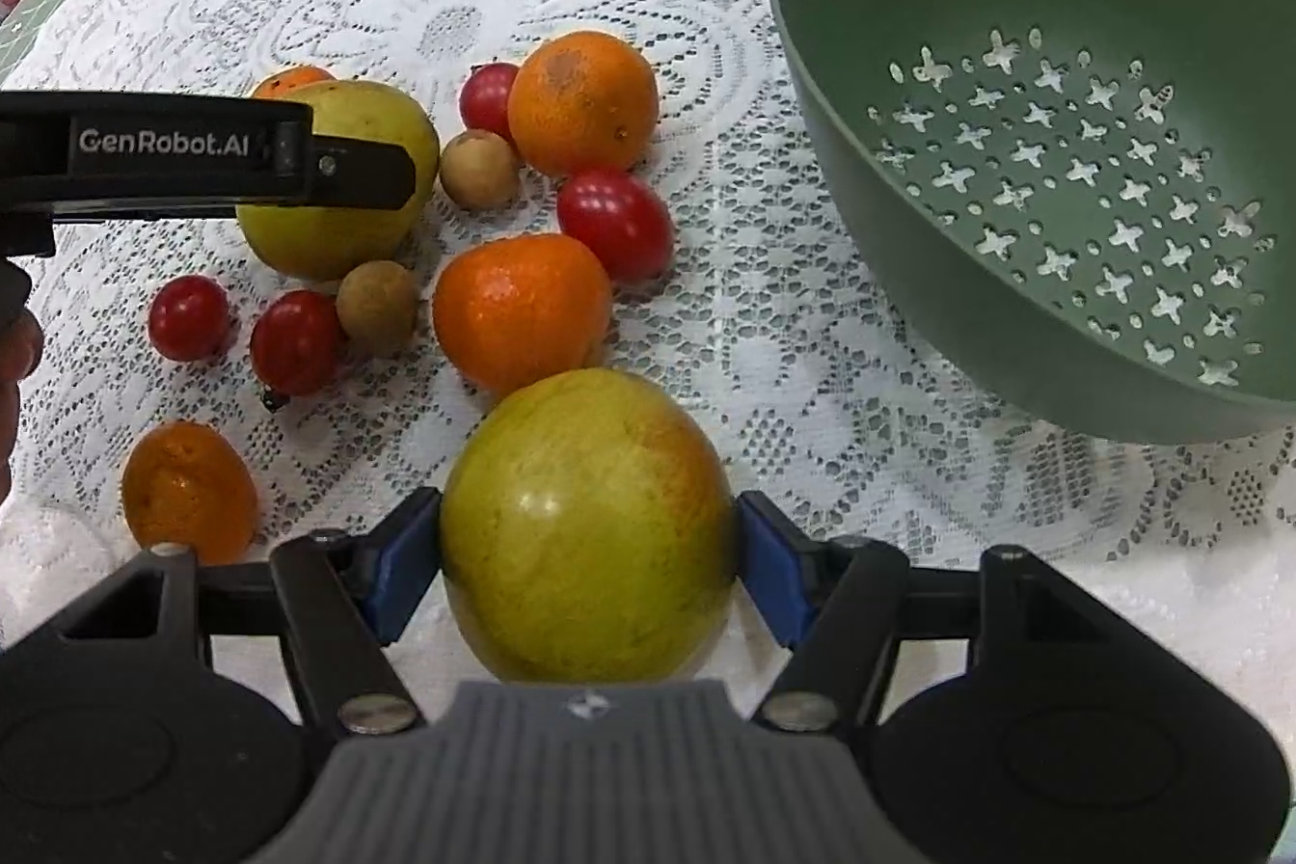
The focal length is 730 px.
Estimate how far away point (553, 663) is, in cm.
11.0
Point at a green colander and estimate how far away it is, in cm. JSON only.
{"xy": [1092, 118], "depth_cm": 20.3}
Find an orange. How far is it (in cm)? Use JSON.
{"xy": [582, 104], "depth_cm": 19.7}
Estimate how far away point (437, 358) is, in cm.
21.6
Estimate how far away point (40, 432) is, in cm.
24.3
